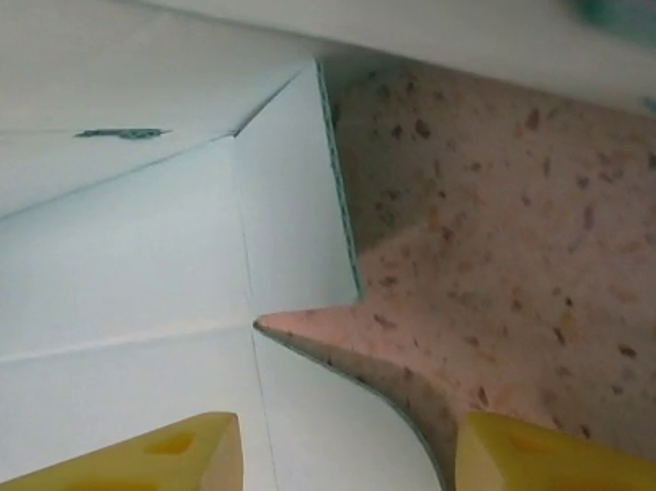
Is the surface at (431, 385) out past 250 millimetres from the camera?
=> No
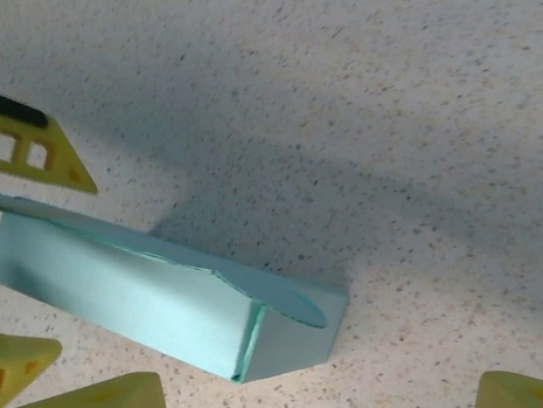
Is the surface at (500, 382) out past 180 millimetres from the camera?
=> No
